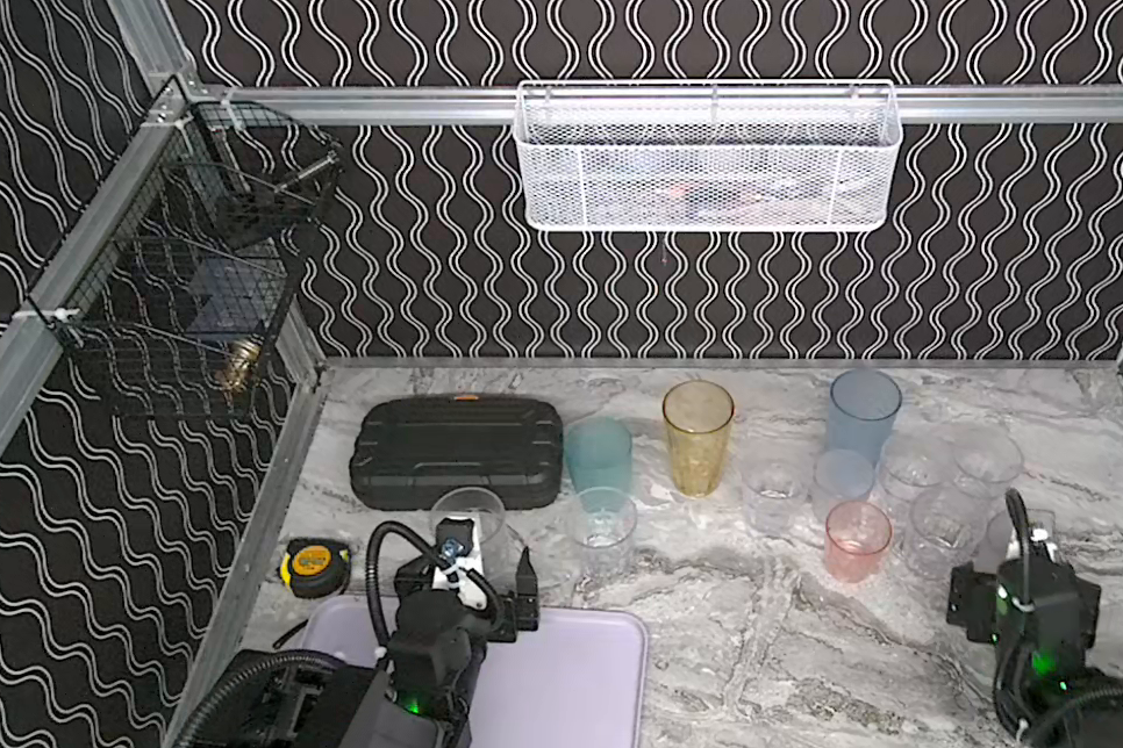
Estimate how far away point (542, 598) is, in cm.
99.7
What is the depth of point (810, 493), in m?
1.028
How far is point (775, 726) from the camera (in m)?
0.904
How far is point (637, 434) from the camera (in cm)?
115.3
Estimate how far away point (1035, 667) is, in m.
0.717
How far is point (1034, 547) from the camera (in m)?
0.794
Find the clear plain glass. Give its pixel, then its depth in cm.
(777, 480), 107.5 cm
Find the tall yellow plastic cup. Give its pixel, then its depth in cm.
(699, 429), 97.5 cm
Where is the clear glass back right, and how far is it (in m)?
(987, 458), 1.070 m
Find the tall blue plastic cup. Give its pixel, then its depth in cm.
(864, 404), 98.3 cm
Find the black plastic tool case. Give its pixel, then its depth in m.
(507, 454), 1.025 m
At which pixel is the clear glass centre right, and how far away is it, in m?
(918, 477), 1.085 m
